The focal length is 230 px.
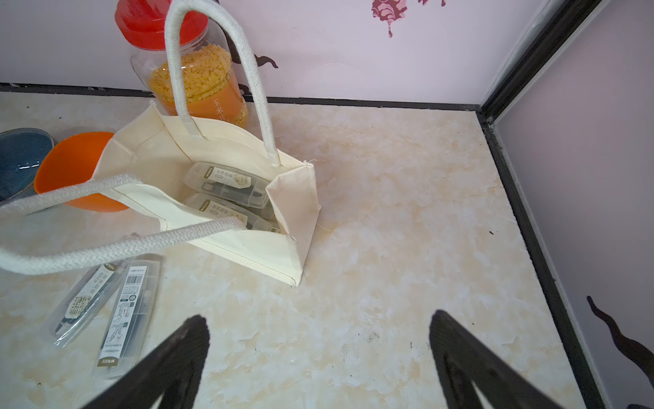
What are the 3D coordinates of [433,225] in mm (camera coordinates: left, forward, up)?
(-189, 380, -44)

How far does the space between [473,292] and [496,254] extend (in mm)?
76

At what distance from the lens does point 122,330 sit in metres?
0.289

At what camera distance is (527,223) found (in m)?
0.412

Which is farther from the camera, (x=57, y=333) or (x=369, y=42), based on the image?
(x=369, y=42)

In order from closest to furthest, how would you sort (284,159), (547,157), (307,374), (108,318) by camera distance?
(284,159)
(307,374)
(108,318)
(547,157)

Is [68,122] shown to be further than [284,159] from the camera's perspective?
Yes

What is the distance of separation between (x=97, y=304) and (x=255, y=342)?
8.58 inches

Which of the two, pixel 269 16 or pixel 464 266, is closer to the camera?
pixel 464 266

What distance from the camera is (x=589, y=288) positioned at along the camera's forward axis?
0.345 meters

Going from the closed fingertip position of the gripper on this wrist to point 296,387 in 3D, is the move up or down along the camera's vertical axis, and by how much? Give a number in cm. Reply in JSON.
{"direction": "down", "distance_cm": 16.8}

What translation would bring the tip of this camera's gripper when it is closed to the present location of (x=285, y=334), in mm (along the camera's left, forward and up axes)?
(45, 212, -121)

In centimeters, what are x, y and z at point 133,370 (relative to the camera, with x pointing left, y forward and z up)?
(5.5, 6.8, -4.8)

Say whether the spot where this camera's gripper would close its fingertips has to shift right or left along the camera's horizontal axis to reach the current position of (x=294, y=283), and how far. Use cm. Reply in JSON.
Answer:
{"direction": "left", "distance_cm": 3.7}

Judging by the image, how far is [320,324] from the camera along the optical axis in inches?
12.35

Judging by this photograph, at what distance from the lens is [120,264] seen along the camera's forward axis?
32.9 centimetres

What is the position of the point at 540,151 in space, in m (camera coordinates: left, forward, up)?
(-0.417, 0.430, 0.080)

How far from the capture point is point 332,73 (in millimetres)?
499

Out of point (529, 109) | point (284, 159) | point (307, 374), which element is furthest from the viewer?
point (529, 109)

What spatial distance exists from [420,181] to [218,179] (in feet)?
1.124

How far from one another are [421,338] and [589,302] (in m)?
0.271

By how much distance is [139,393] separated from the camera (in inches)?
2.48

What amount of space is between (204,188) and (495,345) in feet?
1.487

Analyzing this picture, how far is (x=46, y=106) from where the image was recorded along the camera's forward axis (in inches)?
18.99

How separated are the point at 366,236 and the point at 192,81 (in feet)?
1.114

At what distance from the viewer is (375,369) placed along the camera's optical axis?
0.292 meters

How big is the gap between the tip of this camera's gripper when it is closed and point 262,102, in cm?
18.2
